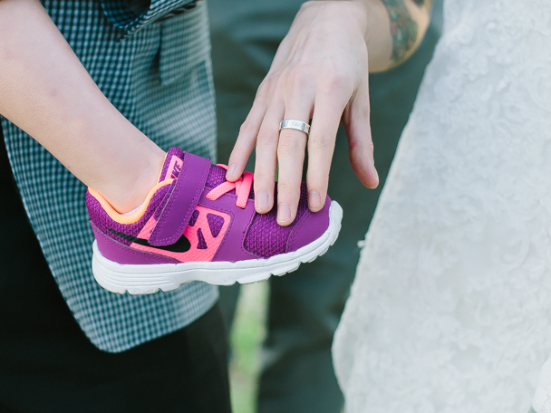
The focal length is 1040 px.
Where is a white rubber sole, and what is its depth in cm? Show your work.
Pixel: (207, 270)
Endpoints: (99, 283), (335, 239)
Size in the image = √((335 − 99)² + (283 − 239)²) = 240 px
True size ≈ 15.9 cm
Depth = focal length × true size ÷ size in the image = 1040 × 15.9 ÷ 240 = 68.9 cm
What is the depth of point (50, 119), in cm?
67.1
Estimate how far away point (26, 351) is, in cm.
73.9
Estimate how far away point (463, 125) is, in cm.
79.4
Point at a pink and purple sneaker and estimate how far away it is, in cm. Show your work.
Pixel: (200, 232)
Endpoints: (96, 236), (340, 225)
Size in the image = √((340 − 96)² + (236 − 225)²) = 244 px
True size ≈ 16.0 cm
Depth = focal length × true size ÷ size in the image = 1040 × 16.0 ÷ 244 = 68.2 cm
